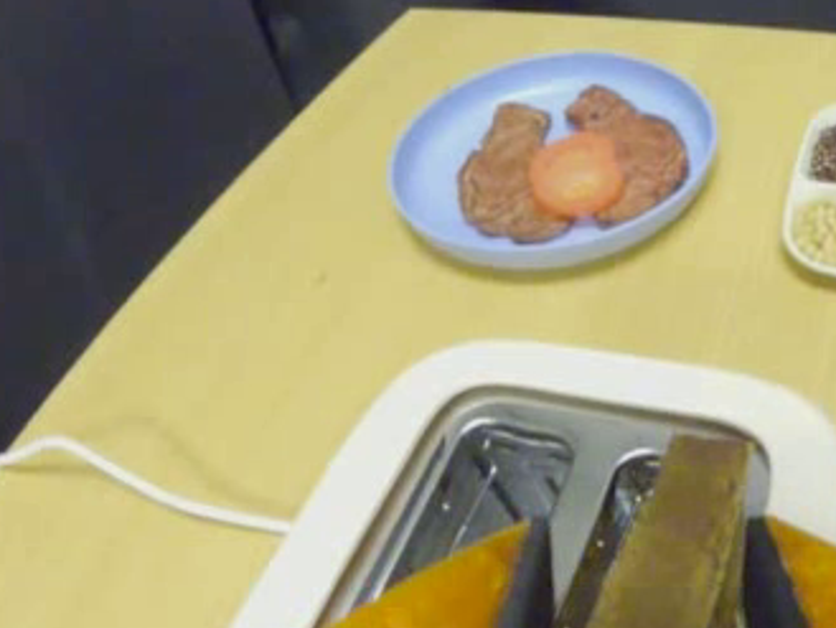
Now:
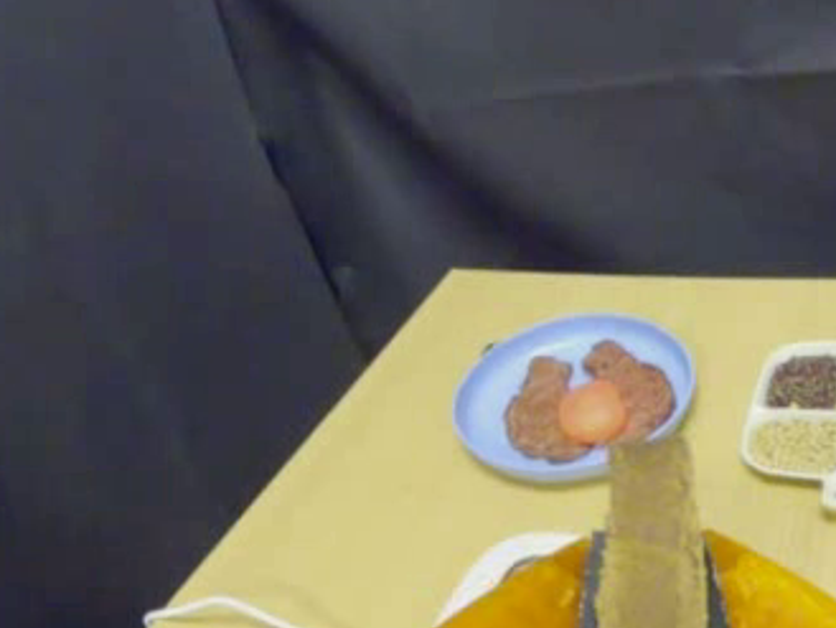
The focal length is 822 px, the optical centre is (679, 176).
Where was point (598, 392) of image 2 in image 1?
[585, 149]
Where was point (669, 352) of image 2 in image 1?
[681, 101]
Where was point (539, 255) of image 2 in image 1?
out of view
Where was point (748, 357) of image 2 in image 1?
[786, 114]
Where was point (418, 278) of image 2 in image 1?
[369, 24]
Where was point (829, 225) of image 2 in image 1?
out of view
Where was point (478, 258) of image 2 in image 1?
out of view
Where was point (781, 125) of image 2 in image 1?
out of view
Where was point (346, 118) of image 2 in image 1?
out of view
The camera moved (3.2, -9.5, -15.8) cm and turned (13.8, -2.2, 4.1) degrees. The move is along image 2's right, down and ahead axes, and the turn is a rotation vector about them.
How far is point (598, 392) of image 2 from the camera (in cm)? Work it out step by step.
Match in image 1: (585, 149)
Lens distortion: too large to triangulate
Estimated depth ≈ 63.7 cm
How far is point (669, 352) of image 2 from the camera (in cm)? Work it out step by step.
Match in image 1: (681, 101)
Lens distortion: too large to triangulate
Estimated depth ≈ 68.1 cm
